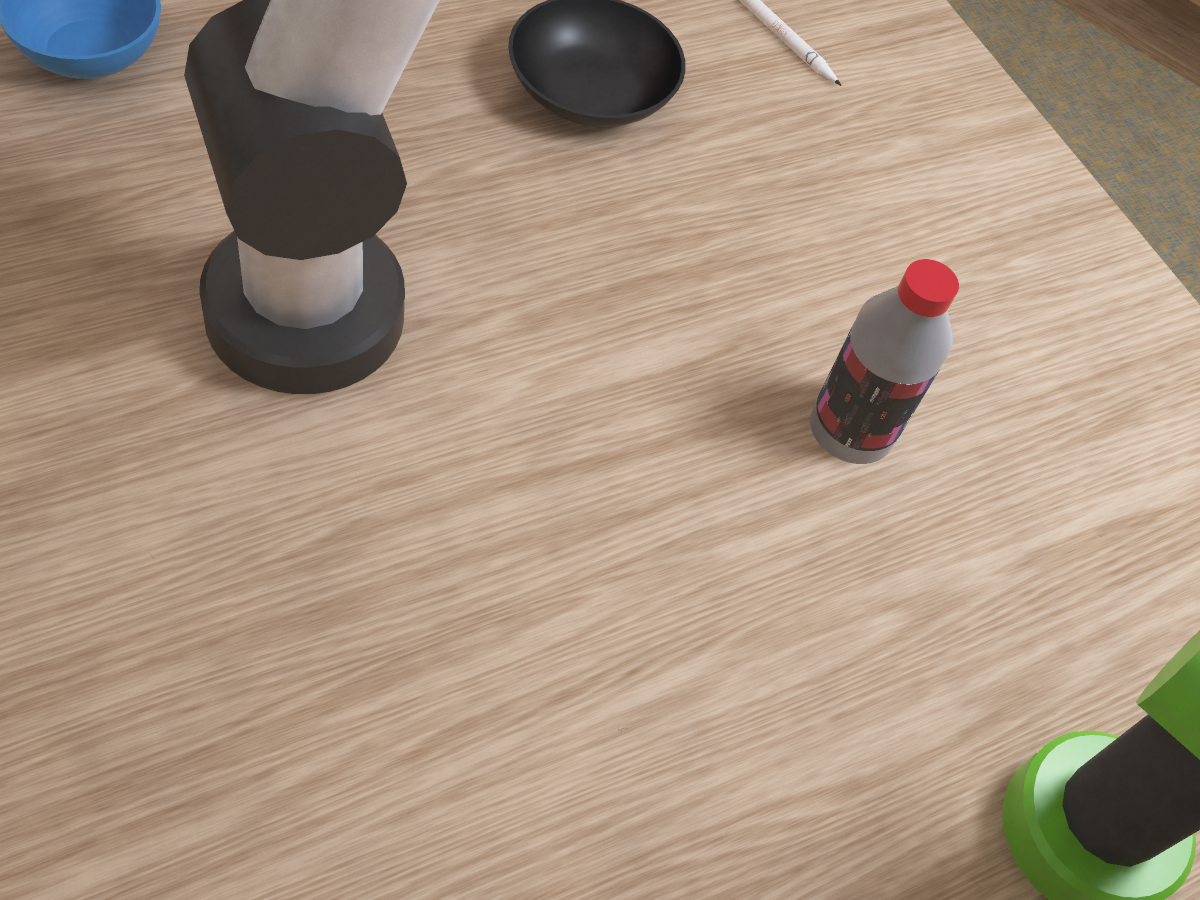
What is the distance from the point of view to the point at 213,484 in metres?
0.762

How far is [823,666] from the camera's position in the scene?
0.755 meters

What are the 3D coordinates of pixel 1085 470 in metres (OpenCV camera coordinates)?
(0.309, 0.013, 0.858)

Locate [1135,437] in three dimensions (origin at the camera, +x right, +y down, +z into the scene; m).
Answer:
(0.349, -0.008, 0.878)

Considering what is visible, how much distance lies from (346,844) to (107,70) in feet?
1.762

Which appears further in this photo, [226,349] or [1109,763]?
[226,349]

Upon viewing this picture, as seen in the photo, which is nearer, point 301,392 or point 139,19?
point 301,392

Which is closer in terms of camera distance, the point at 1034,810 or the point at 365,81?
the point at 365,81

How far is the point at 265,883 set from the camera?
64.9 cm

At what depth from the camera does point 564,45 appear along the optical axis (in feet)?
3.249

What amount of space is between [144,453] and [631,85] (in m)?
0.446

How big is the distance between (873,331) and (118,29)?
56.9 cm

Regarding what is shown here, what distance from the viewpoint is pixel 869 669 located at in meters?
0.759

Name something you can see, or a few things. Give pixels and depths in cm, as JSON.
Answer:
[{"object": "bowl", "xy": [81, 33], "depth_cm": 93.2}]

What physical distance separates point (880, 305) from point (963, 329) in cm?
17.8

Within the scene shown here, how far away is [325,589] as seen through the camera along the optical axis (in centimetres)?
73.7

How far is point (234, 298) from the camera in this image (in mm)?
790

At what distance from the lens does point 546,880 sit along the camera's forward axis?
669 millimetres
